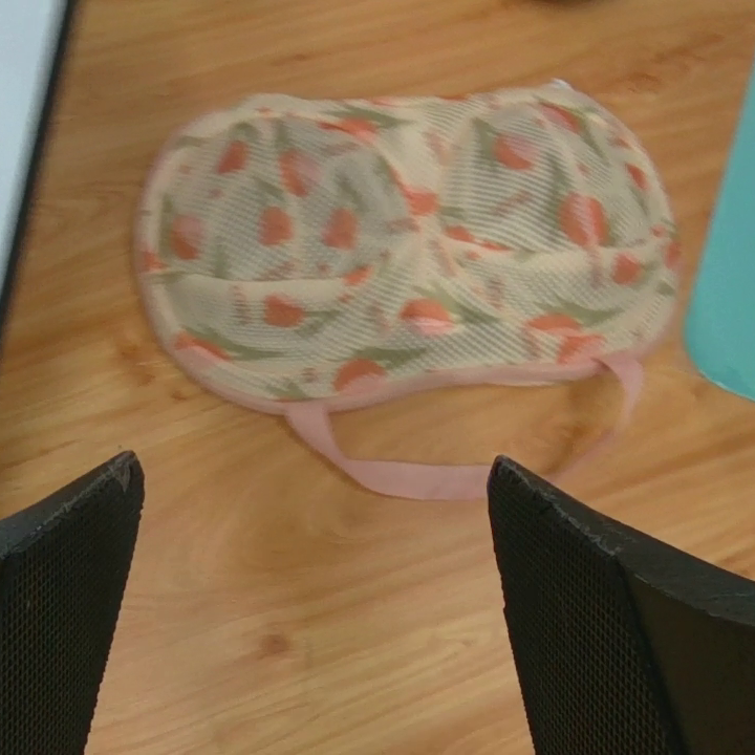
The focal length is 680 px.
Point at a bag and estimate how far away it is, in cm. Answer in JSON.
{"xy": [397, 247], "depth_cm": 35.8}
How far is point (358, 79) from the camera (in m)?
0.43
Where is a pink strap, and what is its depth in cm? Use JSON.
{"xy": [393, 478], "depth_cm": 37.1}
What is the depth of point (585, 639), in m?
0.09
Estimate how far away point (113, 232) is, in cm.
39.4
